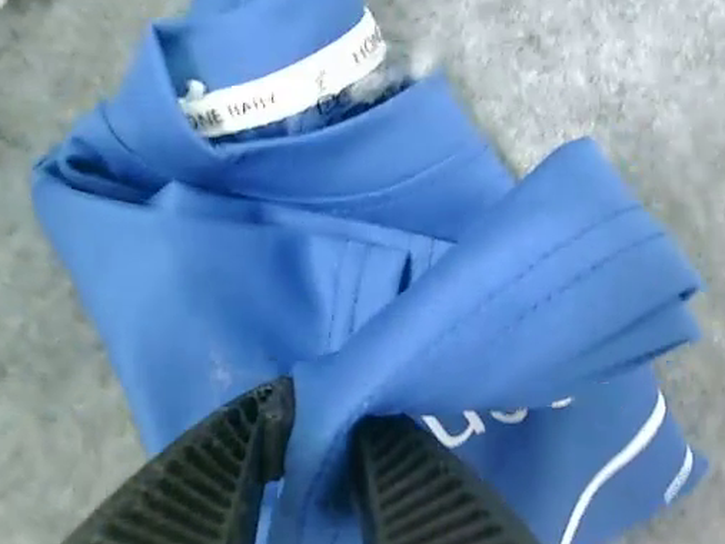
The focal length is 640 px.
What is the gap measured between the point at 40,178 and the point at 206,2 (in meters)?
0.060

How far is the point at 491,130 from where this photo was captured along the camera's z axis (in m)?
0.187

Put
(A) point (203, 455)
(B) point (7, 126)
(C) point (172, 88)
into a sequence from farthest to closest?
1. (B) point (7, 126)
2. (C) point (172, 88)
3. (A) point (203, 455)

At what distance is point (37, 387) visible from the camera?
18.4 centimetres

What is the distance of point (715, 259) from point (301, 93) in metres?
0.131

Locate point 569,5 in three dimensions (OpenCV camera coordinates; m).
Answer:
(0.059, -0.075, 0.186)

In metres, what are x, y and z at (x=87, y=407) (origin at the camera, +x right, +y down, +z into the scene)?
(-0.079, 0.039, 0.186)

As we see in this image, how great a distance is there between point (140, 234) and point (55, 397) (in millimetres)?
66

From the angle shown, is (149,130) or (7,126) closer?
(149,130)

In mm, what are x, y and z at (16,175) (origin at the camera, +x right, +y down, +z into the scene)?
(-96, -27, 180)

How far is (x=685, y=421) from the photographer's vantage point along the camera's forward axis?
196 millimetres

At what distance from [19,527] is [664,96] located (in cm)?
22.6

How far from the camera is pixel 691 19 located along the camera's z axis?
188 millimetres

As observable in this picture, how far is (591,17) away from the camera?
0.611ft

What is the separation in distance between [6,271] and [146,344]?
0.192 feet

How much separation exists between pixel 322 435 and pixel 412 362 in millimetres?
22

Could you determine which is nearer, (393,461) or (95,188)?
(393,461)

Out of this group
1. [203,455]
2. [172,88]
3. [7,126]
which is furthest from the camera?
[7,126]

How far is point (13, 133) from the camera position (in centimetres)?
17.9

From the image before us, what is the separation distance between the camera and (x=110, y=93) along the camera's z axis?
0.590ft

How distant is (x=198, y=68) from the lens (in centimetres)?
15.4

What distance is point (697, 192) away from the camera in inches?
7.54

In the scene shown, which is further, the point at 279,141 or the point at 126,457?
the point at 126,457
